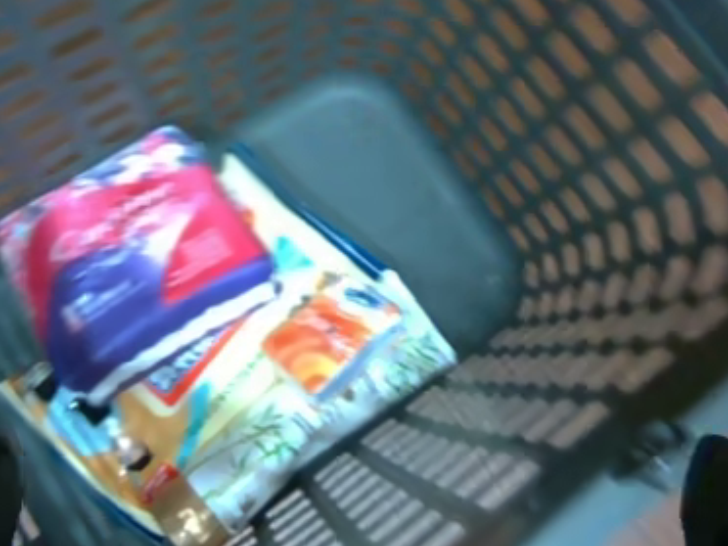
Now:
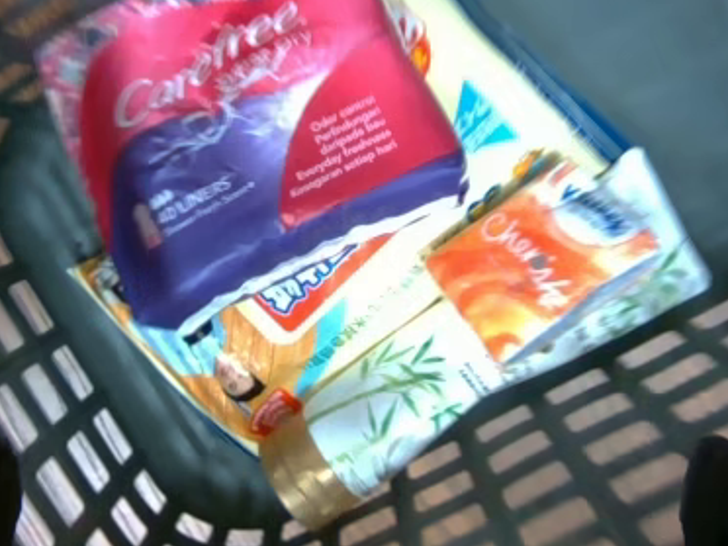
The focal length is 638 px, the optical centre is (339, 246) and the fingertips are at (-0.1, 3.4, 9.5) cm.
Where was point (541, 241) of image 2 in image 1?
[331, 318]
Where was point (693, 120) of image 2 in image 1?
[423, 252]
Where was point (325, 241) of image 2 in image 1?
[192, 319]
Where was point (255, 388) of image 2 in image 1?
[145, 457]
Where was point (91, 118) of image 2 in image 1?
[34, 257]
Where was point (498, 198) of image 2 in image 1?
[306, 301]
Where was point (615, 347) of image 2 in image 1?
[402, 403]
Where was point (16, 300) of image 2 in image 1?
out of view
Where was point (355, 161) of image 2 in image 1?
[207, 263]
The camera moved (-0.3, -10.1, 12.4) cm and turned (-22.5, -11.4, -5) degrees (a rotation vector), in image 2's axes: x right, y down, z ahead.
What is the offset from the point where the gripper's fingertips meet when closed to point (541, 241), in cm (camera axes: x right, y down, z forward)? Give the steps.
Match in image 1: (331, 318)
Lens distortion: small
Without the rotation = (331, 318) rotated by (22.5, 11.4, 5) degrees = (468, 66)
Parallax in y = 66 - 241 = -175 px
Pixels from centre = 66 - 246 = -180 px
Depth = (focal length * move down - pixels from centre * move ahead) / parallax = (638 * (-10.1) - (-180) * 12.4) / (-175) = (-6443.8 - (-2232)) / (-175) = -4211.8 / (-175) = 24.1 cm
Right of the camera = (x - centre x) * depth / focal length = (541 - 339) * 24.1 / 638 = 7.6 cm
Down from the camera = (y - centre y) * depth / focal length = (241 - 246) * 24.1 / 638 = -0.2 cm
Offset = (right, down, depth) - fingertips = (7.6, -0.2, 24.1) - (-0.1, 3.4, 9.5) = (7.7, -3.6, 14.6) cm
Between the fingers? no
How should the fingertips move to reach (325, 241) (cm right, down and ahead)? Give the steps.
Match in image 1: (192, 319)
Lens distortion: small
Without the rotation = (192, 319) rotated by (22.5, 11.4, 5) degrees = (325, 56)
Parallax in y = 56 - 241 = -185 px
Pixels from centre = 56 - 246 = -190 px
Depth = (focal length * move down - pixels from centre * move ahead) / parallax = (638 * (-10.1) - (-190) * 12.4) / (-185) = (-6443.8 - (-2356)) / (-185) = -4087.8 / (-185) = 22.1 cm
Right of the camera = (x - centre x) * depth / focal length = (325 - 339) * 22.1 / 638 = -0.5 cm
Down from the camera = (y - centre y) * depth / focal length = (241 - 246) * 22.1 / 638 = -0.2 cm
Offset = (right, down, depth) - fingertips = (-0.5, -0.2, 22.1) - (-0.1, 3.4, 9.5) = (-0.4, -3.6, 12.6) cm
Between the fingers? no
